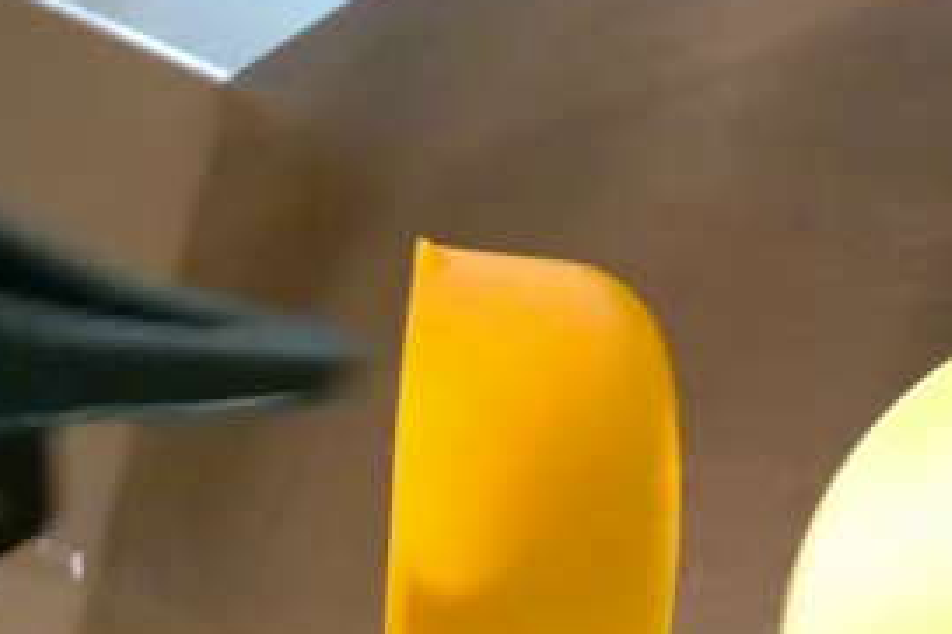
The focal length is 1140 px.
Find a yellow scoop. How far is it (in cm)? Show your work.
Pixel: (537, 450)
Opposite edges: (394, 531), (677, 546)
Apparent span = sqrt((677 - 394)**2 + (546 - 531)**2) = 283 px
True span ~ 2.6 cm
Distance = focal length * true span / apparent span = 1140 * 2.6 / 283 = 10.5 cm
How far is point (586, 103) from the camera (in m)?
0.499
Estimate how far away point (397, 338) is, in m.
0.586
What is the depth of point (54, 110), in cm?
86.8
